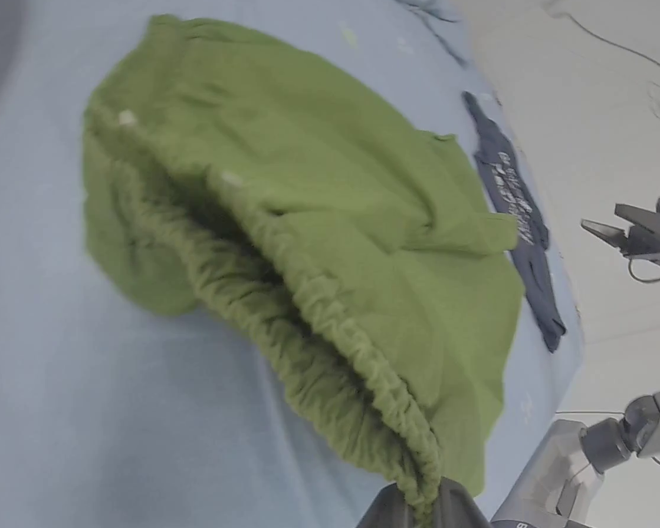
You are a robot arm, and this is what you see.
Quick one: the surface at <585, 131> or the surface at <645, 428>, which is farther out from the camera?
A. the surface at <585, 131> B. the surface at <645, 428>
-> A.
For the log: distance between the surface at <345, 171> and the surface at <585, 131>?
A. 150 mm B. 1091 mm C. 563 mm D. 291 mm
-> B.
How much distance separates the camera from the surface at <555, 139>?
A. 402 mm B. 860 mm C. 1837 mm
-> B.
